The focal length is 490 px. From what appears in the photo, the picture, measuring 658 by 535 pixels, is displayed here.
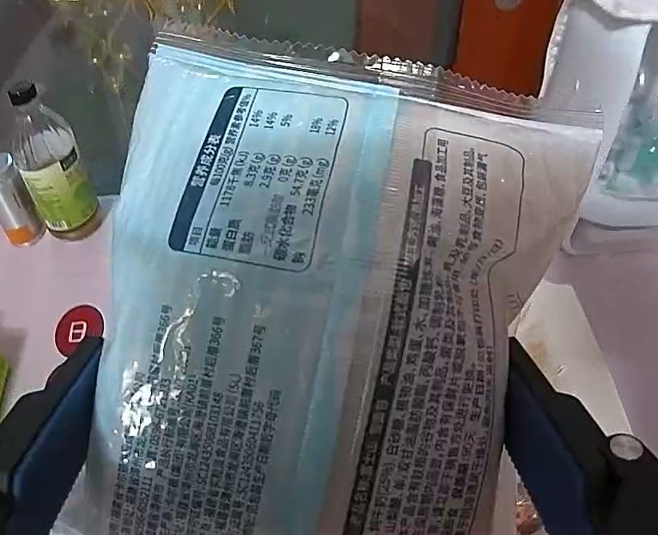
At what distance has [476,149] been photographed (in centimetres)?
11.2

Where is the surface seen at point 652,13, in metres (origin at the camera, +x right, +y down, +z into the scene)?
(0.291, -0.210, 0.321)

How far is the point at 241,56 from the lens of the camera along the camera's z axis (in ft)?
0.372

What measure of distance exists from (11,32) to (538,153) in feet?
1.838

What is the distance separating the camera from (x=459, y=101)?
11.7cm

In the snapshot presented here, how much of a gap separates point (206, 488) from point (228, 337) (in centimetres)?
3.1

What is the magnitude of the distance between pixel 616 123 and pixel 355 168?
1.292ft

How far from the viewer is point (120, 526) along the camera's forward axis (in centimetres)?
8.4

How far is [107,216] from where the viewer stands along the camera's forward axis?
55.9cm

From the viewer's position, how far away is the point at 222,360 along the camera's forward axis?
0.307 ft

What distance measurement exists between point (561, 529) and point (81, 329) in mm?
483

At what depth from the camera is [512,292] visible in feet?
0.354

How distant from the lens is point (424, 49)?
527mm

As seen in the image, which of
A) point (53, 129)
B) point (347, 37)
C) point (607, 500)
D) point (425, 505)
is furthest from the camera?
point (347, 37)

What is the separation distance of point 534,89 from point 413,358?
57.0 centimetres

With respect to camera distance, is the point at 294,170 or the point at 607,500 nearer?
the point at 607,500

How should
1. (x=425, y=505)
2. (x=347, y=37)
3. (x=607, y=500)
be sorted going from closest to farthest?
(x=607, y=500), (x=425, y=505), (x=347, y=37)

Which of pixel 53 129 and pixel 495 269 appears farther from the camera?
pixel 53 129

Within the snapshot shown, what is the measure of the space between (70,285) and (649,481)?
0.544 meters

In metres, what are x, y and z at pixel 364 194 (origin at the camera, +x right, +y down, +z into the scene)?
(0.008, -0.016, 0.105)

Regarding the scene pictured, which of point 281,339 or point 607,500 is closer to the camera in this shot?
point 607,500

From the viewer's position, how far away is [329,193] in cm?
10.4

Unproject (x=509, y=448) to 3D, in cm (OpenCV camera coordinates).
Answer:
(3.9, 4.0, 9.7)
